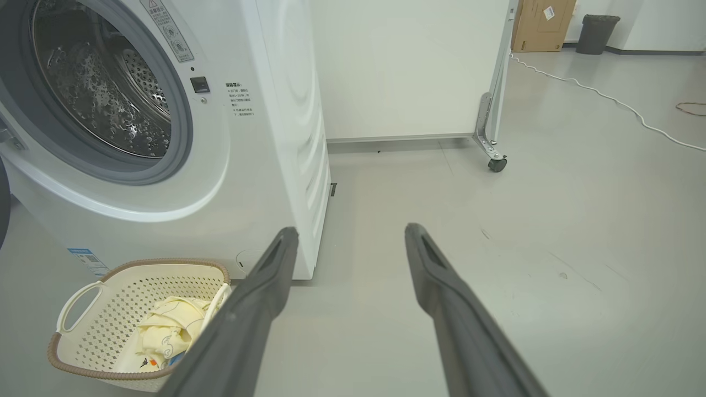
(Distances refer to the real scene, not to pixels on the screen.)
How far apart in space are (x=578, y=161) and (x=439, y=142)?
49.1 centimetres

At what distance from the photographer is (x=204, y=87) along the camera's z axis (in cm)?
37.8

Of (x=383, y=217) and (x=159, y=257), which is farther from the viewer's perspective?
(x=383, y=217)

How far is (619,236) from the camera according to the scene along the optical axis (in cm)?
67.9

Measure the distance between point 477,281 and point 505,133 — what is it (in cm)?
82.8

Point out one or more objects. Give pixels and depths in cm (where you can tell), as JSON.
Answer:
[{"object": "cardboard box", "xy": [543, 25], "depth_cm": 227.6}, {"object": "cream-yellow clothes", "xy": [165, 331], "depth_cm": 47.0}, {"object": "white washing machine", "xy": [260, 181], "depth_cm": 45.5}, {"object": "dark bin", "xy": [598, 33], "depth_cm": 223.7}, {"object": "cream basket", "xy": [88, 331], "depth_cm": 48.2}, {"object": "white cable", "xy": [624, 104]}]

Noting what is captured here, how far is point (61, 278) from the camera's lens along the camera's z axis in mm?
716

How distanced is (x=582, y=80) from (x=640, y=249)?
1542 mm

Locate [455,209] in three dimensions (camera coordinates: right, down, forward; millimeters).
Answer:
(308, 34, 820)

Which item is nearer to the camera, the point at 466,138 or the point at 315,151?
the point at 315,151

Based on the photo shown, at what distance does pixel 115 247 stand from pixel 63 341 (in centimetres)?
20.4

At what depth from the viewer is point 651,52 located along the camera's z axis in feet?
7.010

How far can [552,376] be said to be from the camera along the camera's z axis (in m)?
0.455

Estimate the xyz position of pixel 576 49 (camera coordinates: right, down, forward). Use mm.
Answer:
(1998, -1328, 2367)

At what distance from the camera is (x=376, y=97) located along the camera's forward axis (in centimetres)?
98.3

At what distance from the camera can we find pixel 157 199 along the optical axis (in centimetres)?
51.8

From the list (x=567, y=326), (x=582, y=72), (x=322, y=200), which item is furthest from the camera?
(x=582, y=72)

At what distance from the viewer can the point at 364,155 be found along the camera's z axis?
44.41 inches
